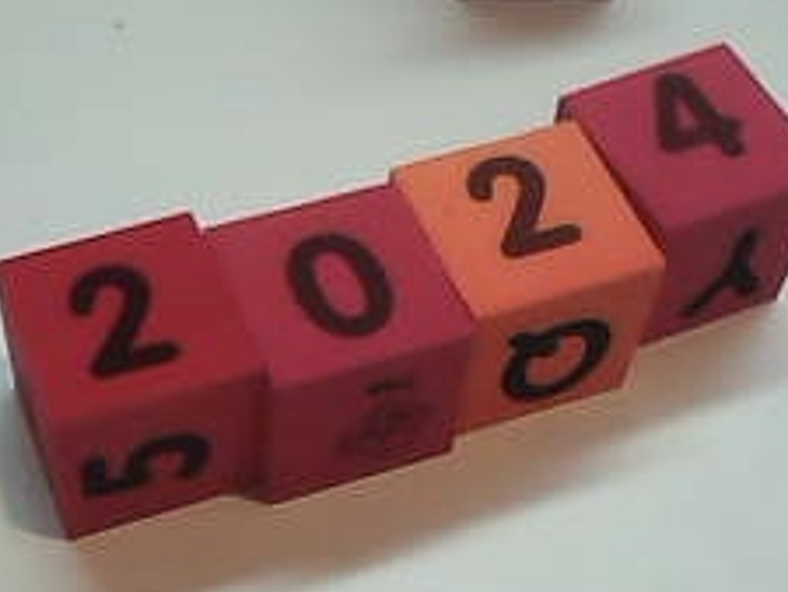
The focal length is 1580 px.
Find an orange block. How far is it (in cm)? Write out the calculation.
Pixel: (541, 239)
Edges: (506, 140), (576, 397)
Apparent span = √((576 - 506)² + (397 - 140)²) = 266 px
Physical span ≈ 6.8 cm
Distance from the camera = focal length · physical span / apparent span = 1580 · 6.8 / 266 = 40.4 cm
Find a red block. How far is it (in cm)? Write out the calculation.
Pixel: (351, 310)
Edges: (326, 199), (376, 471)
Apparent span = √((376 - 326)² + (471 - 199)²) = 277 px
Physical span ≈ 6.9 cm
Distance from the camera = focal length · physical span / apparent span = 1580 · 6.9 / 277 = 39.4 cm
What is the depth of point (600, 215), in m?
0.384
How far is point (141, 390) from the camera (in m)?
0.353
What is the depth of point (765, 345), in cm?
42.6
